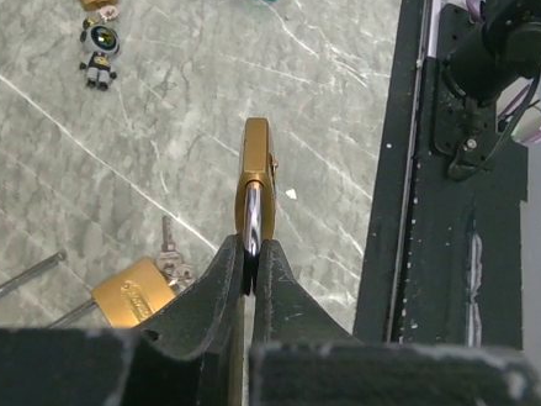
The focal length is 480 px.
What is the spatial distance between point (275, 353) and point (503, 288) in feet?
1.469

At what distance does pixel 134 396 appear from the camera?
0.128ft

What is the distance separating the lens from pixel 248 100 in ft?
1.390

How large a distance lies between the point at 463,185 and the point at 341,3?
22.6cm

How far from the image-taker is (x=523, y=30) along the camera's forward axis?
14.92 inches

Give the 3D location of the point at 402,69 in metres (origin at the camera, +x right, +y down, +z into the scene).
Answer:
(0.137, -0.138, 0.496)

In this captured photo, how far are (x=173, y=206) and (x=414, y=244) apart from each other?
0.208m

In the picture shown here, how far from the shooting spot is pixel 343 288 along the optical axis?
38.7 cm

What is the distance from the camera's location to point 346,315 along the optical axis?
38.0 centimetres

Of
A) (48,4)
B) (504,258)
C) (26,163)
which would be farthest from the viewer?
(504,258)

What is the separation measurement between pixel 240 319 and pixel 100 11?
0.396m

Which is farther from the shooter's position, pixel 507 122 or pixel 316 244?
pixel 507 122

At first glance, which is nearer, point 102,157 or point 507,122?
point 102,157

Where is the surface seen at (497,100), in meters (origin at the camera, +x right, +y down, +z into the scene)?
(0.235, -0.106, 0.493)

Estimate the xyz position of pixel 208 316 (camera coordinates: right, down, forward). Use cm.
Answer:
(-1.1, 2.0, 8.7)

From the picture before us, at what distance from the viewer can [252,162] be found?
14.5 centimetres

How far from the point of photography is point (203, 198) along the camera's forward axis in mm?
380

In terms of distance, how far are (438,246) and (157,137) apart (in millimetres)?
258

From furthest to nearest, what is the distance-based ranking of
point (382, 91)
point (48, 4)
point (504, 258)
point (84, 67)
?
point (382, 91) → point (504, 258) → point (48, 4) → point (84, 67)

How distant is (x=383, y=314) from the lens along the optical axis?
39.6 centimetres

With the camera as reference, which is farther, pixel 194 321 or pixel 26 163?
pixel 26 163

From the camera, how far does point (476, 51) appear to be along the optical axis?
44.8 centimetres

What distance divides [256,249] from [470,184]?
38.1 centimetres
